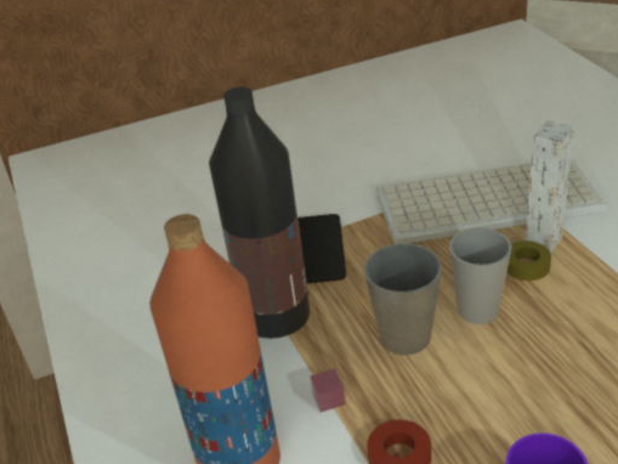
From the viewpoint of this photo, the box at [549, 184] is 102.5 cm away.
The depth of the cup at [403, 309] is 91.3 cm.
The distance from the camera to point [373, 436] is 85.8 cm.
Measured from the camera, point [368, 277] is 92.2 cm away.
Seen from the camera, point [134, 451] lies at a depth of 90.1 cm.
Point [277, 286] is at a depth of 96.8 cm.
